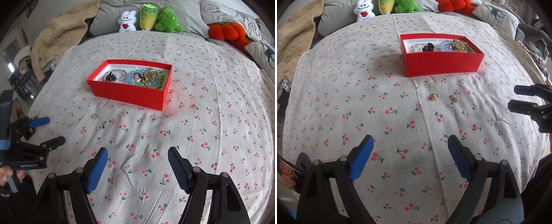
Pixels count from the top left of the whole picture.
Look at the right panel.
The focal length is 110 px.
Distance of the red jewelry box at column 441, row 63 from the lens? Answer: 18.6cm.
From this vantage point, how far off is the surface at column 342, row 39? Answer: 30.1cm.
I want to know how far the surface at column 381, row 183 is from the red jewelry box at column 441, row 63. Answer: 22.4cm.
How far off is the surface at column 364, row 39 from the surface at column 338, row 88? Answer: 23.2cm.
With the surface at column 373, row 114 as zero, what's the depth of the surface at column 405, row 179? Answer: -5.0cm.
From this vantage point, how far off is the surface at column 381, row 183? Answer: 11.1cm.
